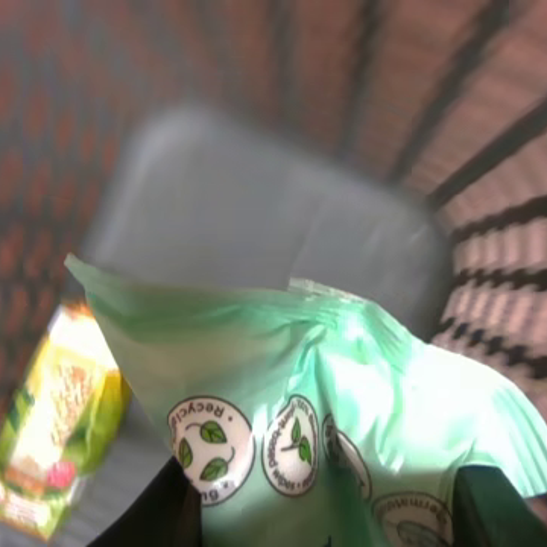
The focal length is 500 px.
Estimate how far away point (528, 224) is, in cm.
21.4
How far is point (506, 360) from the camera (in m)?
0.21
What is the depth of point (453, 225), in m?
0.30
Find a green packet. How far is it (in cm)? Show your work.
Location: (60, 427)
Endpoints: (14, 401), (108, 444)
Size in the image = √((108 - 14)² + (444 - 401)²) = 103 px
Actual size ≈ 5.9 cm
Distance = focal length × actual size / size in the image = 500 × 5.9 / 103 = 28.6 cm
